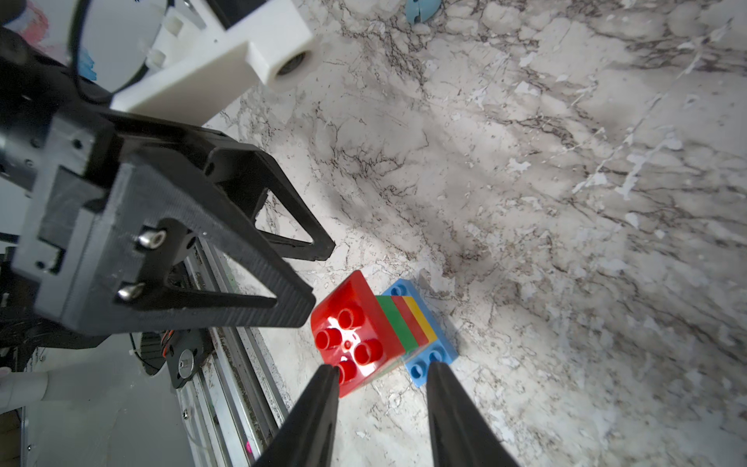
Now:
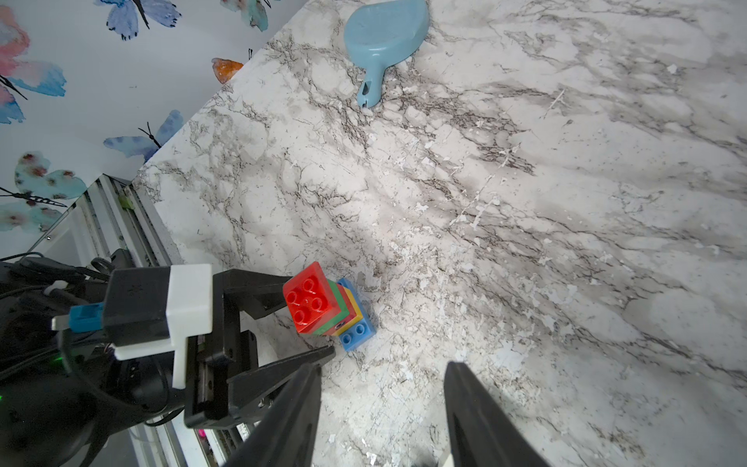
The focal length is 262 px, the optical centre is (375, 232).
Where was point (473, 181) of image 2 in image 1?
[619, 111]
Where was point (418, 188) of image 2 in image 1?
[511, 134]
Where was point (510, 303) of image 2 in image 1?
[716, 339]
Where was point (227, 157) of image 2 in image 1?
[255, 124]
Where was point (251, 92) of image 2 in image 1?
hidden
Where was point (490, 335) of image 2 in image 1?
[669, 393]
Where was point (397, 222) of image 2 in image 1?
[477, 192]
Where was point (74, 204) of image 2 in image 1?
hidden
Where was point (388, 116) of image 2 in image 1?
[455, 28]
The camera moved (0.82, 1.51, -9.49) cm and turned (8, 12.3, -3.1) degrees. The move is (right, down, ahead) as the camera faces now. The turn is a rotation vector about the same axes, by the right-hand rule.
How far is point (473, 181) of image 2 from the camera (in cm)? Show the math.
In image 1: (619, 111)
Lens distortion: small, but non-square pixels can throw off triangulation
Depth by eye ≈ 30.4 cm
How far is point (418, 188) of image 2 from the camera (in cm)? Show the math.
In image 1: (511, 134)
Lens distortion: small
Without the rotation = (511, 134) rotated by (-8, -12.3, 3.1) degrees = (446, 185)
Disparity in x = 446 - 418 = 28 px
Pixels from centre = 446 - 375 = 71 px
Depth = (focal length × move right - pixels from centre × move ahead) / disparity = (262 × 0.82 - 71 × (-9.49)) / 28 = (214.84 - (-673.79)) / 28 = 888.63 / 28 = 31.7 cm
